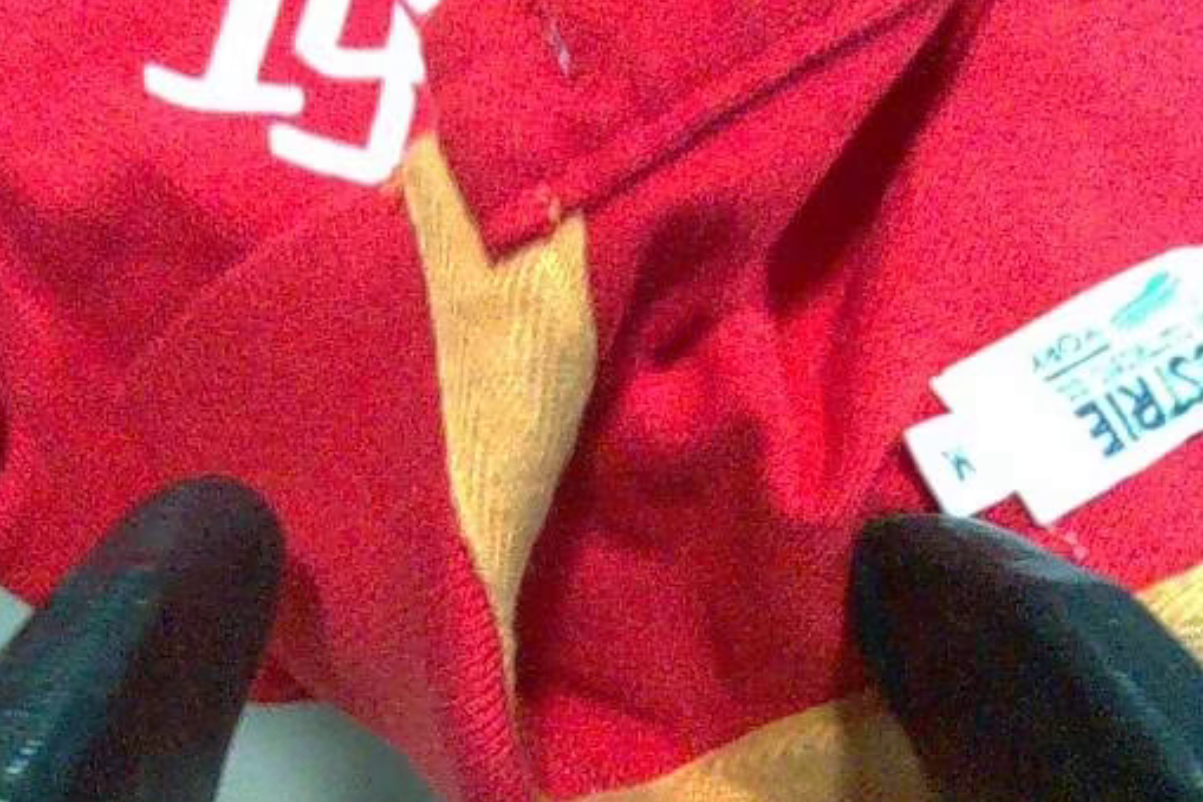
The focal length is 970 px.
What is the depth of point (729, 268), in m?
0.10
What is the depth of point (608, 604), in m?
0.11
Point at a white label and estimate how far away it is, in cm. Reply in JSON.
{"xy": [1112, 370], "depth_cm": 10.3}
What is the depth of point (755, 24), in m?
0.09
